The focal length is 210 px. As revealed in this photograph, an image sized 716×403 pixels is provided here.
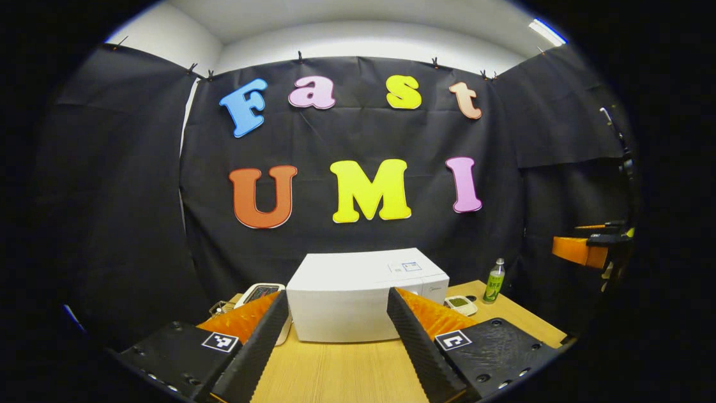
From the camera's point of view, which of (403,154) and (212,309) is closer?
(212,309)

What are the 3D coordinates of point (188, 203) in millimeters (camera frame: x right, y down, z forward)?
(-779, 7, 703)

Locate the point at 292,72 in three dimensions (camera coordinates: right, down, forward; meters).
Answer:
(-0.337, -0.802, 0.860)

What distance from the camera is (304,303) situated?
1.396ft

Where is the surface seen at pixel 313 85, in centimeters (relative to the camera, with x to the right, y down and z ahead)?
(-21.7, -68.8, 88.3)

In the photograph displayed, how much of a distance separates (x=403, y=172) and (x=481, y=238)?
1.889ft

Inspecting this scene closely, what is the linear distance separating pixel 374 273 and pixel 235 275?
2.284ft

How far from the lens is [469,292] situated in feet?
2.311

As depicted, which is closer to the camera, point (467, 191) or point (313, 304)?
point (313, 304)

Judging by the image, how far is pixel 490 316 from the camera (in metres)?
0.500

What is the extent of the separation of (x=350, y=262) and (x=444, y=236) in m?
0.539

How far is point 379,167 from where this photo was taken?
0.932 meters

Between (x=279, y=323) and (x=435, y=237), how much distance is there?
36.13 inches

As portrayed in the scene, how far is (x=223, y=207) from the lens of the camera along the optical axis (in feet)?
2.550

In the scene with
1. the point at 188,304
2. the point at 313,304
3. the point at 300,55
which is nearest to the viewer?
the point at 313,304

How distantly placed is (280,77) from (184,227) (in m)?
1.005

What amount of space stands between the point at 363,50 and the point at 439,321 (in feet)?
4.644

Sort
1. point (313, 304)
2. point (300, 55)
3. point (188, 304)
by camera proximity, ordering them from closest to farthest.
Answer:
1. point (313, 304)
2. point (188, 304)
3. point (300, 55)

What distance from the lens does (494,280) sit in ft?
1.861

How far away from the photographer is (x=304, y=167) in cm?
87.3

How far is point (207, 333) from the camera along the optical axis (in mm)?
57

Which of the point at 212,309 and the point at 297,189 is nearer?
the point at 212,309

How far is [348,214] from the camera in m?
0.897
